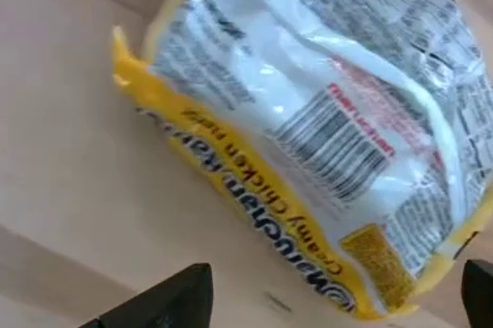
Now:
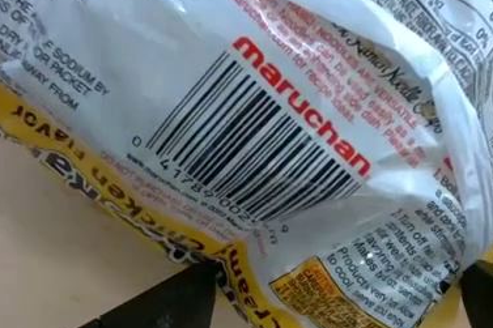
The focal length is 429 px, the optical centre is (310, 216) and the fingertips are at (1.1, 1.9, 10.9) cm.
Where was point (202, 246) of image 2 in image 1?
[285, 208]
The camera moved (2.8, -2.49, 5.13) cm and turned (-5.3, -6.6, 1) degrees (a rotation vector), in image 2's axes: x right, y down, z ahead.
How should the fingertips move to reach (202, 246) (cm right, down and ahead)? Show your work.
Match in image 1: (285, 208)
Lens distortion: small
Without the rotation = (285, 208) rotated by (5.3, 6.6, -1) degrees = (334, 168)
Disparity in x = 334 − 202 = 132 px
Pixels from centre = 334 − 310 = 24 px
Depth = (focal length × move right − pixels from centre × move ahead) / disparity = (429 × 2.8 − 24 × 5.13) / 132 = (1201.2 − 123.12) / 132 = 1078.08 / 132 = 8.2 cm
Right of the camera = (x − centre x) × depth / focal length = (202 − 310) × 8.2 / 429 = -2.1 cm
Down from the camera = (y − centre y) × depth / focal length = (246 − 216) × 8.2 / 429 = 0.6 cm
Offset = (right, down, depth) − fingertips = (-2.1, 0.6, 8.2) − (1.1, 1.9, 10.9) = (-3.2, -1.3, -2.7) cm
Between the fingers? no
